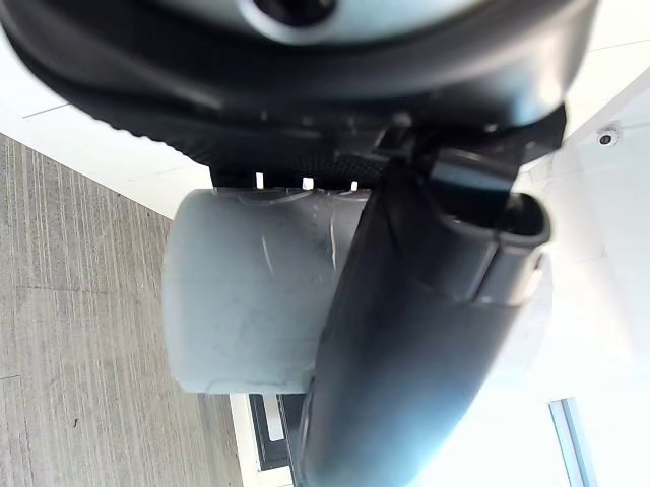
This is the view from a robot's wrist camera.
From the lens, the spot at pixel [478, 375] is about 6.0 centimetres away.
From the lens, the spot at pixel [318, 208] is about 9.8 centimetres away.
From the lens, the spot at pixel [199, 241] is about 9.5 centimetres away.
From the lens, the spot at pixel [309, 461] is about 8.2 centimetres away.
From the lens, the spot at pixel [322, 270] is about 9.2 centimetres away.
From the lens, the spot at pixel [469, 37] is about 3.9 centimetres away.
